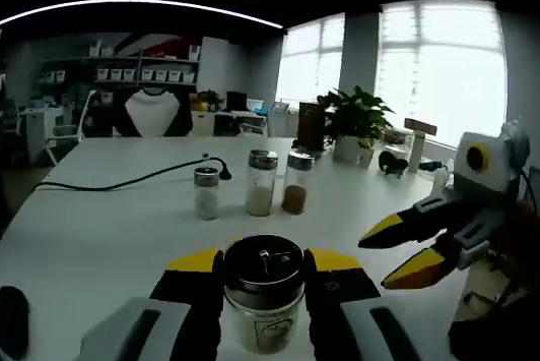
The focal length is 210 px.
Prompt: would the potted plant near x=354, y=118 travel farther from the camera or closer to it on its way to the seasoning bottle near x=262, y=161? Format: JSON
Response: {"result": "closer"}

Prompt: Right or left? Which way must the potted plant near x=354, y=118 be moved for it to appear horizontally centred in the photo? Format: JSON
Response: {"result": "left"}

Prompt: I need the seasoning bottle near x=262, y=161 at the potted plant near x=354, y=118. Do I move it left or right in the picture? Format: JSON
Response: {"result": "right"}

